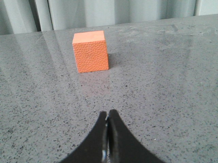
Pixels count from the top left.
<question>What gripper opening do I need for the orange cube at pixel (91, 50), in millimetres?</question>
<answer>I'd say 58 millimetres.</answer>
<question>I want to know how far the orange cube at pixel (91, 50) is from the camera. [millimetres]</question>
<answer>Estimated at 299 millimetres.</answer>
